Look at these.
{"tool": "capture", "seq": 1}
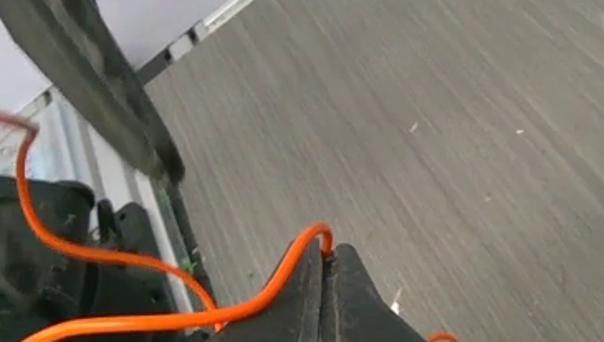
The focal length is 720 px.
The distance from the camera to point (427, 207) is 41.9 cm.
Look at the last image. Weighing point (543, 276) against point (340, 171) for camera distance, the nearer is point (543, 276).
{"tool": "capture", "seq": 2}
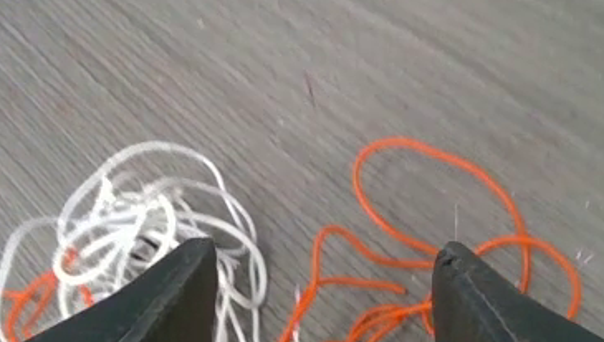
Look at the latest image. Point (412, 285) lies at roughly 23.6 cm from the camera.
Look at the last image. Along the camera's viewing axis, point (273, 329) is 24.8 cm out.
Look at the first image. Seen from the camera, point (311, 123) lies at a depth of 50.2 cm.
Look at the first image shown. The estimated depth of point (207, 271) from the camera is 48.6 cm.
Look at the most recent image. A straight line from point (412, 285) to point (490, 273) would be 11.7 cm long.
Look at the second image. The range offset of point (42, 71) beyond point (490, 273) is 21.6 cm.
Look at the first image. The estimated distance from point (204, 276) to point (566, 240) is 23.8 cm.
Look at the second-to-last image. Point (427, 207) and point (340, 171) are 7.3 cm apart.
